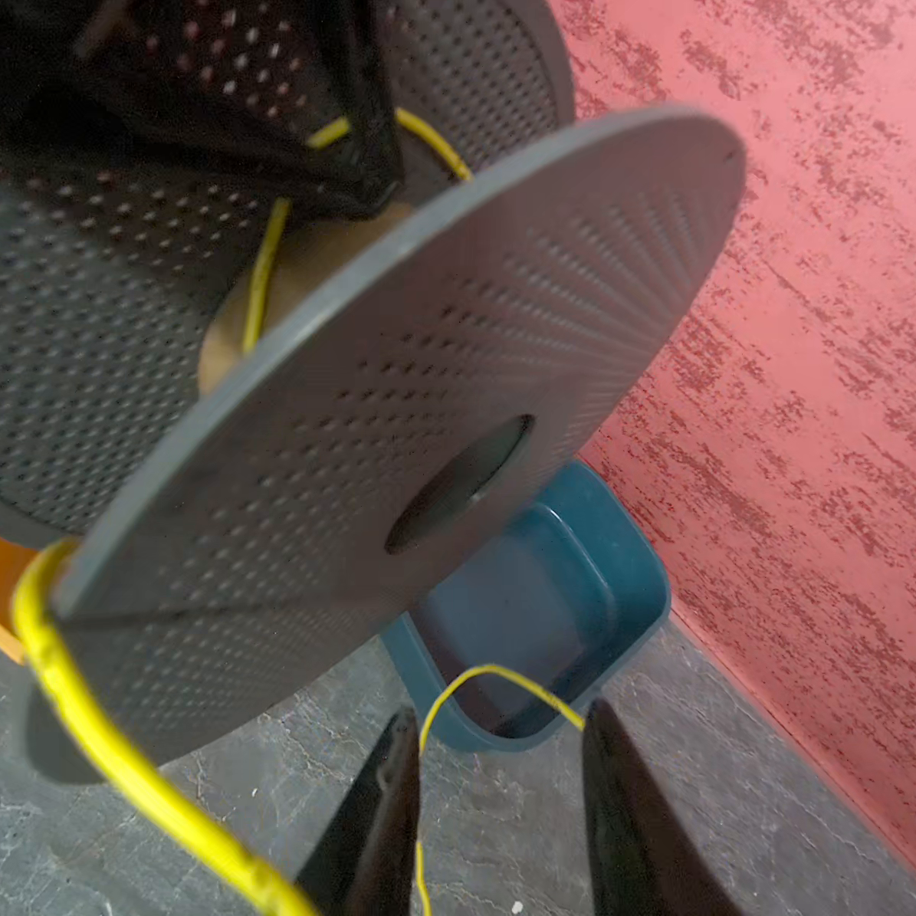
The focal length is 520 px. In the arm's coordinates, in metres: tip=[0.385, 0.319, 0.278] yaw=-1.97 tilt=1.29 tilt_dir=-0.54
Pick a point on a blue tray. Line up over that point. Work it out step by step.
Blue tray: at (556, 601)
Spot straight below the gripper: (259, 909)
Gap right in the image ≈ 0.191 m
Gap up in the image ≈ 0.203 m
Image right, in the arm's axes = (cos(yaw), sin(yaw)) = (cos(-1.97), sin(-1.97)) = (-0.389, -0.921)
Image up, in the arm's axes = (-sin(yaw), cos(yaw)) = (0.921, -0.389)
Move = gap right × image right + gap up × image up = 0.191 × (-0.389, -0.921) + 0.203 × (0.921, -0.389) = (0.113, -0.255) m
Target = tip + move = (0.385, 0.319) + (0.113, -0.255) = (0.498, 0.064) m
Distance to move = √(0.113² + (-0.255)²) = 0.279 m
Lined up already (within 0.02 m)? 0.279 ≥ 0.02, so no
